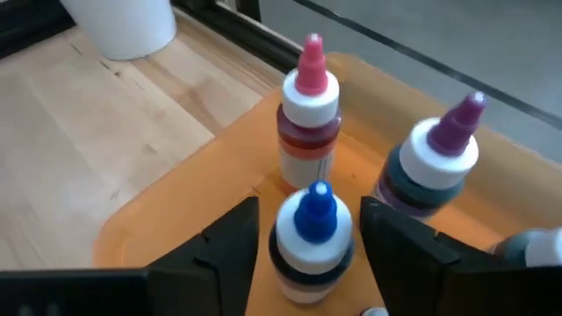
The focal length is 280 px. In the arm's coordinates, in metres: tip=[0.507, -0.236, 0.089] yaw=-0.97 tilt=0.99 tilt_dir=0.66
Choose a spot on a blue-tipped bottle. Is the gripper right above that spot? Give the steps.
Blue-tipped bottle: pixel (313, 230)
Spot straight below the gripper: (312, 206)
Error right in the image ≈ 0.000 m
Error up in the image ≈ -0.013 m
Image right, in the arm's axes = (cos(yaw), sin(yaw)) = (cos(-0.97), sin(-0.97)) = (0.565, -0.825)
Image up, in the arm's axes = (-sin(yaw), cos(yaw)) = (0.825, 0.565)
Move = error right * image right + error up * image up = 0.000 * (0.565, -0.825) + (-0.013) * (0.825, 0.565) = (-0.011, -0.007) m
Goal = tip + move = (0.507, -0.236) + (-0.011, -0.007) = (0.496, -0.243) m
Length of the move = sqrt((-0.011)^2 + (-0.007)^2) = 0.013 m
Lined up (within 0.02 m)? 0.013 < 0.02, so yes
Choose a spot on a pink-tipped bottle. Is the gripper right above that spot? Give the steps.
Pink-tipped bottle: pixel (309, 114)
Spot straight below the gripper: (312, 206)
Error right in the image ≈ 0.000 m
Error up in the image ≈ 0.044 m
Image right, in the arm's axes = (cos(yaw), sin(yaw)) = (cos(-0.97), sin(-0.97)) = (0.565, -0.825)
Image up, in the arm's axes = (-sin(yaw), cos(yaw)) = (0.825, 0.565)
Move = error right * image right + error up * image up = 0.000 * (0.565, -0.825) + 0.044 * (0.825, 0.565) = (0.036, 0.025) m
Goal = tip + move = (0.507, -0.236) + (0.036, 0.025) = (0.543, -0.211) m
Length of the move = sqrt(0.036^2 + 0.025^2) = 0.044 m
Lined up (within 0.02 m)? 0.044 >= 0.02, so no
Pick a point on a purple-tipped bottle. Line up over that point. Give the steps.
Purple-tipped bottle: pixel (435, 167)
Spot straight below the gripper: (312, 206)
Error right in the image ≈ 0.050 m
Error up in the image ≈ 0.014 m
Image right, in the arm's axes = (cos(yaw), sin(yaw)) = (cos(-0.97), sin(-0.97)) = (0.565, -0.825)
Image up, in the arm's axes = (-sin(yaw), cos(yaw)) = (0.825, 0.565)
Move = error right * image right + error up * image up = 0.050 * (0.565, -0.825) + 0.014 * (0.825, 0.565) = (0.040, -0.033) m
Goal = tip + move = (0.507, -0.236) + (0.040, -0.033) = (0.547, -0.269) m
Length of the move = sqrt(0.040^2 + (-0.033)^2) = 0.052 m
Lined up before moving (within 0.02 m)? 0.052 >= 0.02, so no
